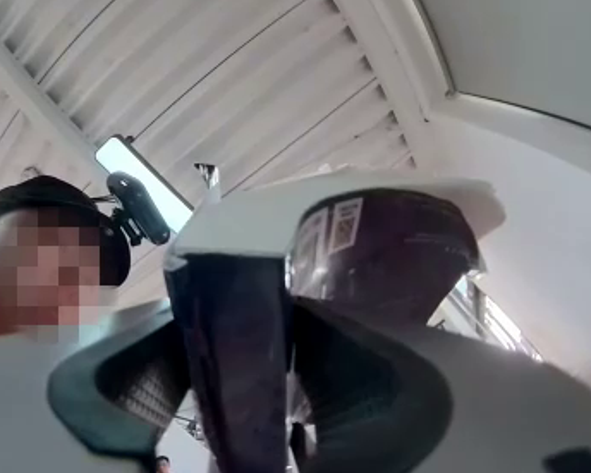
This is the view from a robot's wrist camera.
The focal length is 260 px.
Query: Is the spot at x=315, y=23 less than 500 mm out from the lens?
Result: No
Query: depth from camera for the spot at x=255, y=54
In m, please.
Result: The z-distance from the camera to the spot at x=255, y=54 is 1.269 m.
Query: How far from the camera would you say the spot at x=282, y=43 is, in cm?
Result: Along the camera's viewing axis, the spot at x=282, y=43 is 127.9 cm out.
